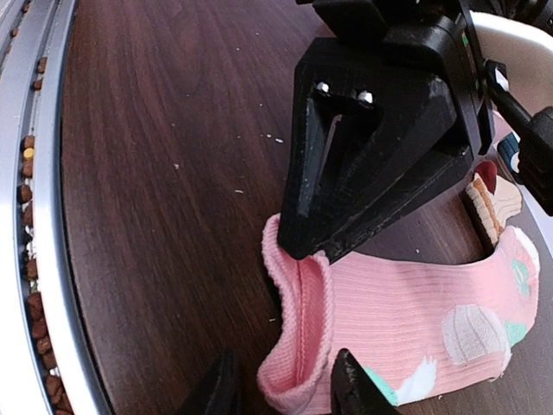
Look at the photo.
Give the depth of pixel (255,175) relative to the camera. (in mm) Answer: 158mm
Is pixel (90,372) set back farther from the camera than pixel (445,275)? Answer yes or no. Answer: no
Depth estimate for pixel (87,13), please. (in mm) Answer: 165mm
What's the range from the camera to pixel (95,111)? (in mm) Answer: 130mm
Guess how far pixel (313,307) is from the lens. (in mm) Answer: 101mm
